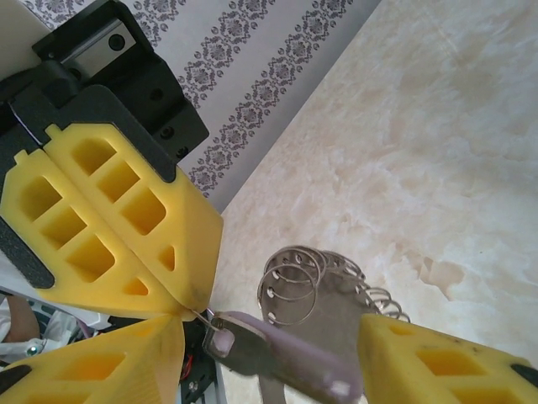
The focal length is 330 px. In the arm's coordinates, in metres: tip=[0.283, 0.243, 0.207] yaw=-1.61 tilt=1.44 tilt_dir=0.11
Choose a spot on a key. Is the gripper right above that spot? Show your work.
Key: at (286, 362)
Spot straight below the gripper: (277, 333)
Offset right in the picture ~ -0.002 m
Offset up in the picture ~ -0.006 m
Picture right, in the arm's axes = (cos(yaw), sin(yaw)) = (cos(-1.61), sin(-1.61)) = (-0.039, -0.999)
Picture up, in the arm's axes = (-sin(yaw), cos(yaw)) = (0.999, -0.039)
Move = offset right * picture right + offset up * picture up = -0.002 * (-0.039, -0.999) + (-0.006) * (0.999, -0.039) = (-0.006, 0.002) m
Goal = tip + move = (0.283, 0.243) + (-0.006, 0.002) = (0.277, 0.245) m
Distance to move = sqrt((-0.006)**2 + 0.002**2) = 0.006 m
Lined up (within 0.02 m)? 0.006 < 0.02, so yes
